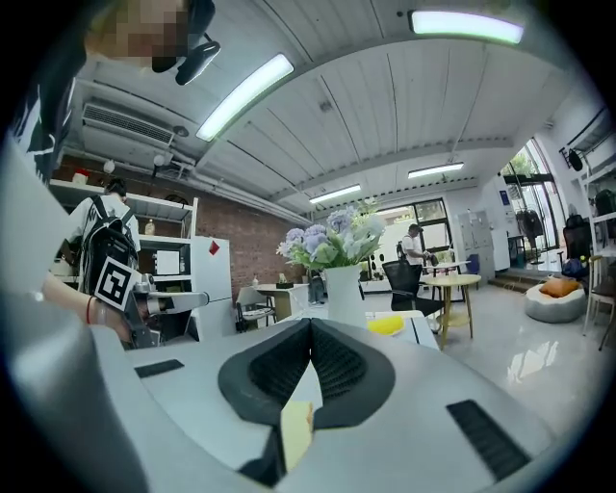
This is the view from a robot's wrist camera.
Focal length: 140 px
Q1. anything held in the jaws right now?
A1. No, I can't see any object held in the jaws; the tips look closed together.

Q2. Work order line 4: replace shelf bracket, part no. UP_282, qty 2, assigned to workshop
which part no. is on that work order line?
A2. The part number is UP_282.

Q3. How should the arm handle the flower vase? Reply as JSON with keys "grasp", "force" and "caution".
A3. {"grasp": "around the body of the vase, below the flowers", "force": "gentle but firm", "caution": "keep it upright and avoid crushing the blooms"}

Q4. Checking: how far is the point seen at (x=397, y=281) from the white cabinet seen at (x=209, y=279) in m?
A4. around 2.43m

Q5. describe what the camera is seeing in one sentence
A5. A fisheye view past a gripper's jaws into a bright room with a brick wall, shelves, tables, chairs and a few people, with a vase of flowers just ahead.

